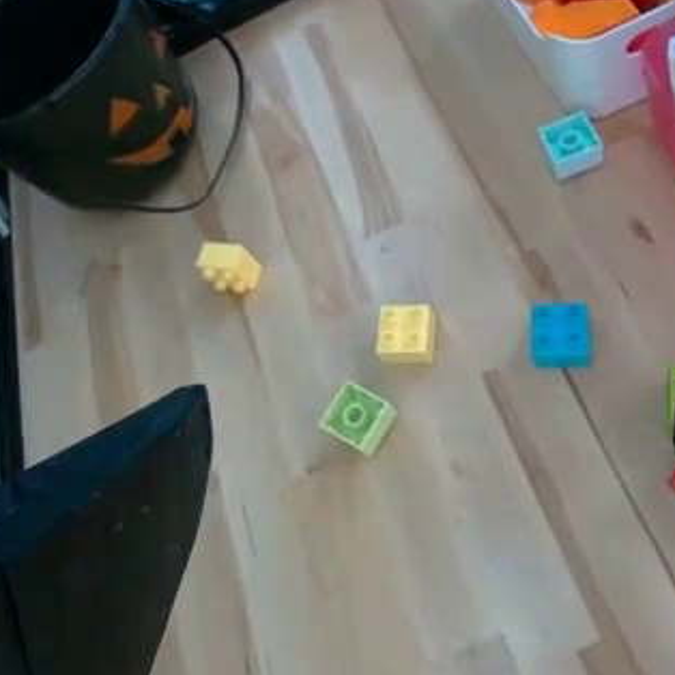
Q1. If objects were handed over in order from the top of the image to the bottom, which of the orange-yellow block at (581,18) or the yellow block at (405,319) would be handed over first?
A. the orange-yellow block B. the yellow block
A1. A.

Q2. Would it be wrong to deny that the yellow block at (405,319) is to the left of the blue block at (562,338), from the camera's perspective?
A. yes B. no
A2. A.

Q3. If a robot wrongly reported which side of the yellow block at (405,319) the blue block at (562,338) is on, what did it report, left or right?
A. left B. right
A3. A.

